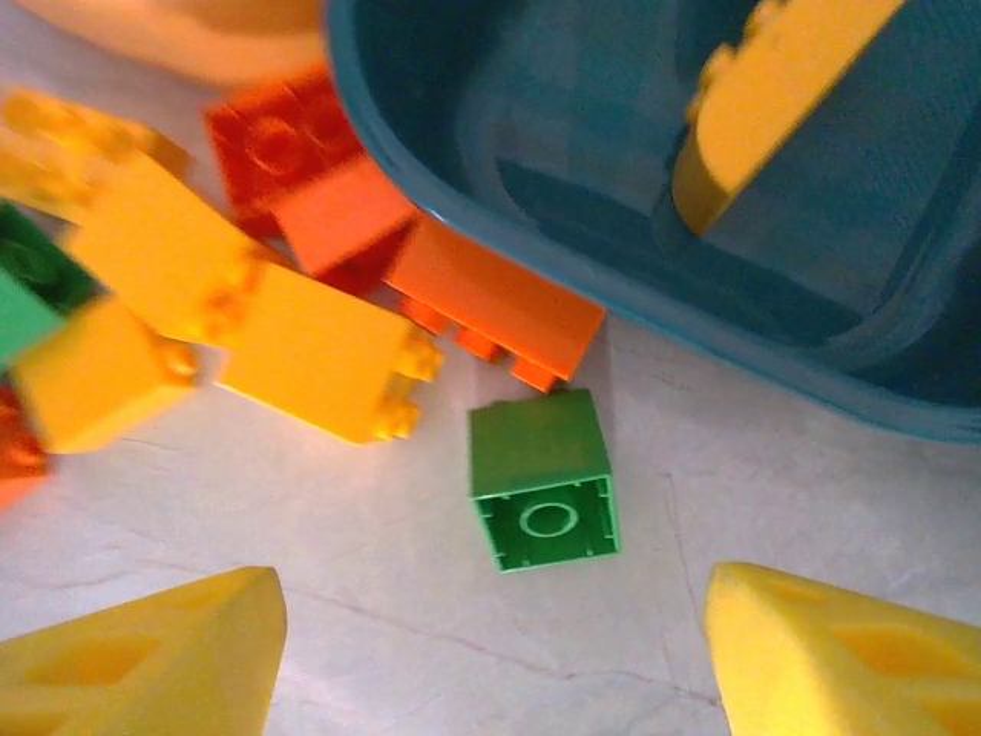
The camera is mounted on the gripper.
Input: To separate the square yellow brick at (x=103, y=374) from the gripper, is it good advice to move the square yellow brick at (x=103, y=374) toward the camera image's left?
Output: yes
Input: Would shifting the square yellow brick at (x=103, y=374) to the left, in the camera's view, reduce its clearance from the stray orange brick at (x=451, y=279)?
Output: no
